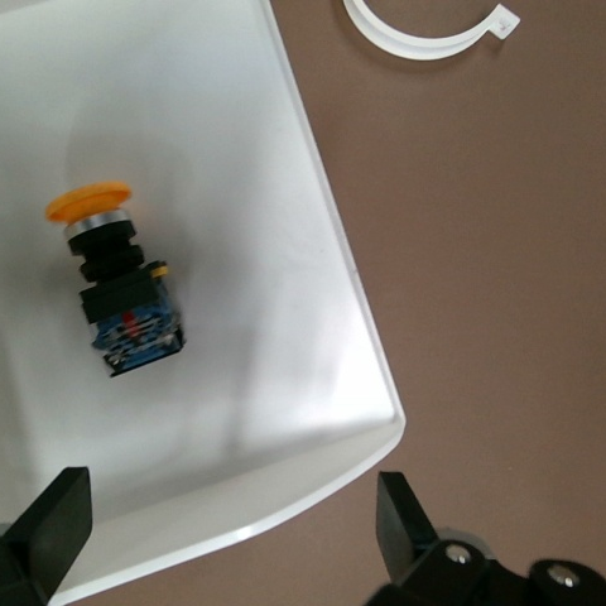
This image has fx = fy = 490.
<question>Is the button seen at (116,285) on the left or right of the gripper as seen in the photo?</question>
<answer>left</answer>
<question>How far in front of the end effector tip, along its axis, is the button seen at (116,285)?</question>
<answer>0.053 m</answer>
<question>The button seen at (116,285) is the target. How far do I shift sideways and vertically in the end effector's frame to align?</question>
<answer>left by 0.055 m / up by 0.062 m</answer>
